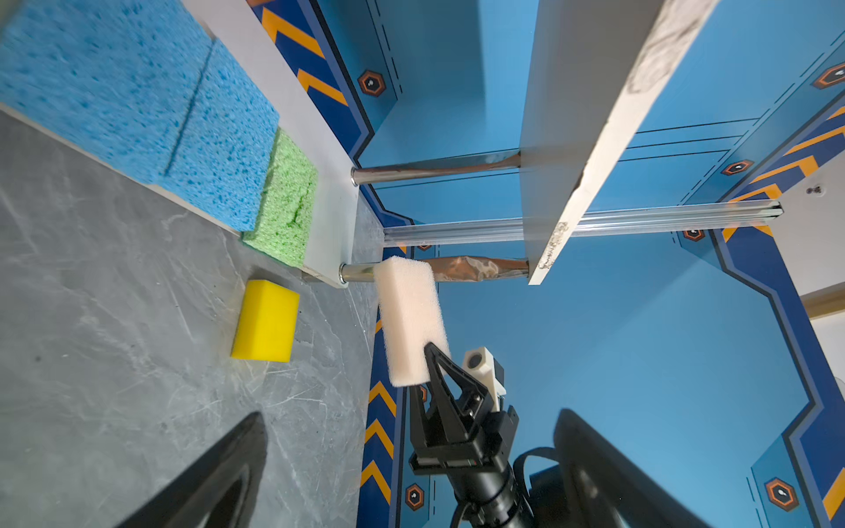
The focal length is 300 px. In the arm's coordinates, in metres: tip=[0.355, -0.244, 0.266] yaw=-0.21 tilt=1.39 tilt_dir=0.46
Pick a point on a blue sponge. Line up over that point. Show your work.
Blue sponge: pixel (215, 174)
Spot straight below the gripper: left of the image
Offset right in the image ~ 0.074 m
Offset up in the image ~ 0.134 m
Image right, in the arm's axes = (cos(yaw), sin(yaw)) = (cos(-0.21), sin(-0.21)) = (0.978, -0.208)
Image up, in the arm's axes = (-sin(yaw), cos(yaw)) = (0.208, 0.978)
Move = offset right * image right + offset up * image up = 0.074 * (0.978, -0.208) + 0.134 * (0.208, 0.978) = (0.100, 0.116) m
New position = tip + move = (0.355, -0.244) + (0.100, 0.116) = (0.455, -0.128) m
Distance to move = sqrt(0.100**2 + 0.116**2) = 0.153 m
Lined up to begin with (within 0.02 m)? 0.153 >= 0.02, so no
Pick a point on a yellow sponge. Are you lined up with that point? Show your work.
Yellow sponge: pixel (271, 303)
Spot straight below the gripper: left of the image
Offset right in the image ~ 0.215 m
Offset up in the image ~ 0.052 m
Image right, in the arm's axes = (cos(yaw), sin(yaw)) = (cos(-0.21), sin(-0.21)) = (0.978, -0.208)
Image up, in the arm's axes = (-sin(yaw), cos(yaw)) = (0.208, 0.978)
Move = offset right * image right + offset up * image up = 0.215 * (0.978, -0.208) + 0.052 * (0.208, 0.978) = (0.221, 0.006) m
New position = tip + move = (0.355, -0.244) + (0.221, 0.006) = (0.576, -0.238) m
Distance to move = sqrt(0.221**2 + 0.006**2) = 0.221 m
Lined up (within 0.02 m)? 0.221 >= 0.02, so no
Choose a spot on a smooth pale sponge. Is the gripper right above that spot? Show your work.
Smooth pale sponge: pixel (412, 317)
Spot straight below the gripper: left of the image
Offset right in the image ~ 0.184 m
Offset up in the image ~ 0.034 m
Image right, in the arm's axes = (cos(yaw), sin(yaw)) = (cos(-0.21), sin(-0.21)) = (0.978, -0.208)
Image up, in the arm's axes = (-sin(yaw), cos(yaw)) = (0.208, 0.978)
Move = offset right * image right + offset up * image up = 0.184 * (0.978, -0.208) + 0.034 * (0.208, 0.978) = (0.187, -0.005) m
New position = tip + move = (0.355, -0.244) + (0.187, -0.005) = (0.542, -0.249) m
Distance to move = sqrt(0.187**2 + (-0.005)**2) = 0.187 m
Lined up (within 0.02 m)? 0.187 >= 0.02, so no
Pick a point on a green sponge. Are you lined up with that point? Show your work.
Green sponge: pixel (283, 224)
Spot straight below the gripper: left of the image
Offset right in the image ~ 0.151 m
Offset up in the image ~ 0.120 m
Image right, in the arm's axes = (cos(yaw), sin(yaw)) = (cos(-0.21), sin(-0.21)) = (0.978, -0.208)
Image up, in the arm's axes = (-sin(yaw), cos(yaw)) = (0.208, 0.978)
Move = offset right * image right + offset up * image up = 0.151 * (0.978, -0.208) + 0.120 * (0.208, 0.978) = (0.173, 0.086) m
New position = tip + move = (0.355, -0.244) + (0.173, 0.086) = (0.528, -0.158) m
Distance to move = sqrt(0.173**2 + 0.086**2) = 0.193 m
Lined up (within 0.02 m)? 0.193 >= 0.02, so no
